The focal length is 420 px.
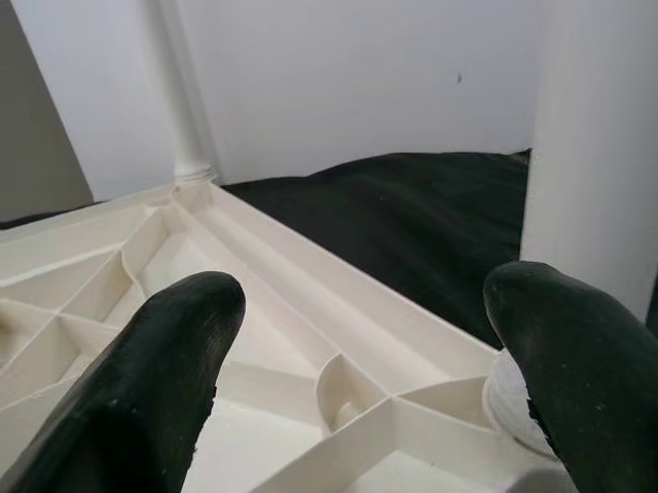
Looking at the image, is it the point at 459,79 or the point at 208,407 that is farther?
the point at 459,79

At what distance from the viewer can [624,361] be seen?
63 mm

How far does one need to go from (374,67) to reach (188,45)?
237 mm

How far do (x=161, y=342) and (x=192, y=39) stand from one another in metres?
0.537

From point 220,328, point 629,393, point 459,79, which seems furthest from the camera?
point 459,79

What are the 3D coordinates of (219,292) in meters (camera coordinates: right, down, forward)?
(-0.023, 0.011, 0.087)

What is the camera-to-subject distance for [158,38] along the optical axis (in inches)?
18.45

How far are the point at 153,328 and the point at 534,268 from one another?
76 mm

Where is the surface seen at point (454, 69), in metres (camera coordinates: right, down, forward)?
(0.165, -0.227, 0.539)

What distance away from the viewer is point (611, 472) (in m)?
0.062

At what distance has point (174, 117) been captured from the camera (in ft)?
1.733

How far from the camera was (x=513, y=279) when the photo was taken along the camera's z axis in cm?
8.9

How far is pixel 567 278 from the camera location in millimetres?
80

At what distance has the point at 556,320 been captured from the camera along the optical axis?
7.5cm

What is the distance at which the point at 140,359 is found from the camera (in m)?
0.063

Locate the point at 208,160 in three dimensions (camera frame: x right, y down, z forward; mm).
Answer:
(-166, -111, 563)

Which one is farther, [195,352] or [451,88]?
[451,88]

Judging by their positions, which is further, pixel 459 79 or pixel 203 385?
pixel 459 79

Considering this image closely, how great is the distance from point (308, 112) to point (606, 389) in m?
0.531

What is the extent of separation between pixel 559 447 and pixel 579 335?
2.1cm

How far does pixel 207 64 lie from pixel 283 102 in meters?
0.106

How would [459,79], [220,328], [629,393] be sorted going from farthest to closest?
[459,79] → [220,328] → [629,393]

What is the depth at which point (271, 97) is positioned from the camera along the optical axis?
0.542 meters
